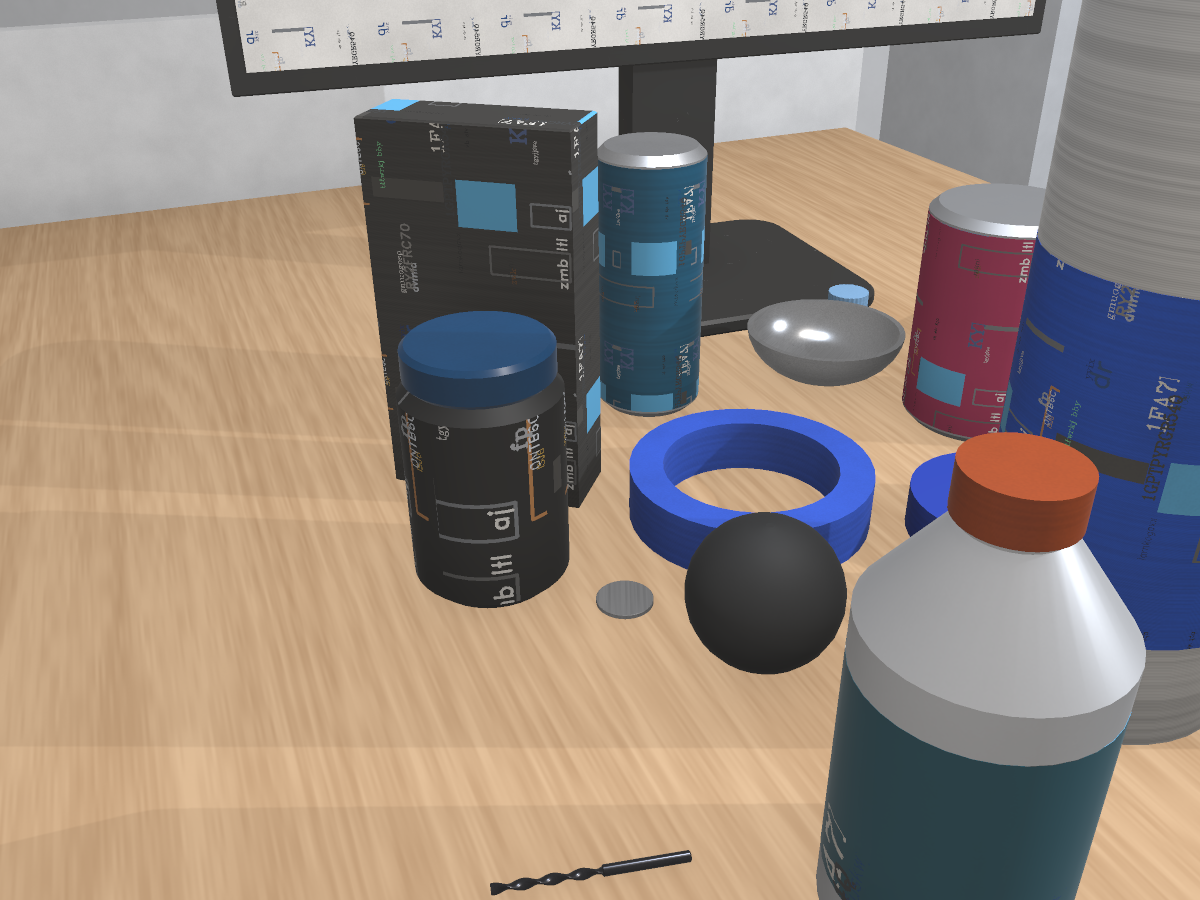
Operator: What is the depth value of the can seen at <650, 270>? In cm, please. Answer in JSON.
Robot: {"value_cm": 52.3}
Operator: Distance of the jar seen at <484, 456> from the lens? In cm, please. Answer in JSON.
Robot: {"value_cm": 38.9}
Operator: What's the straight distance from the can seen at <650, 270> over to the ball seen at <765, 593>? In cm, please. Answer in JSON.
Robot: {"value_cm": 21.1}
Operator: checking depth order, the surface at <1080, 111> or the ball seen at <765, 593> nearer the camera? Answer in JSON.
Robot: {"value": "surface at <1080, 111>"}
Operator: the camera and the box seen at <488, 238> less than 100 cm apart? Answer in JSON.
Robot: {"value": true}
